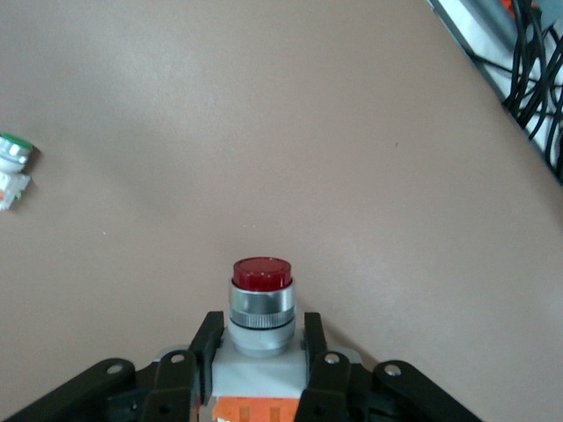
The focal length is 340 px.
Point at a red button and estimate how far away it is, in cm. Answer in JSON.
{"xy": [260, 272], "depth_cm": 13.1}
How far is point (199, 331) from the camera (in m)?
0.140
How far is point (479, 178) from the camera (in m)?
0.378
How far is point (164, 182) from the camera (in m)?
0.337
